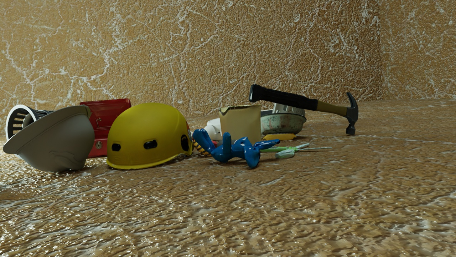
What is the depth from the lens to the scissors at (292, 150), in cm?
75.0
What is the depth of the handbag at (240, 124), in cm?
84.4
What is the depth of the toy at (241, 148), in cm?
66.7
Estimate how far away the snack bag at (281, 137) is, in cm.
96.3
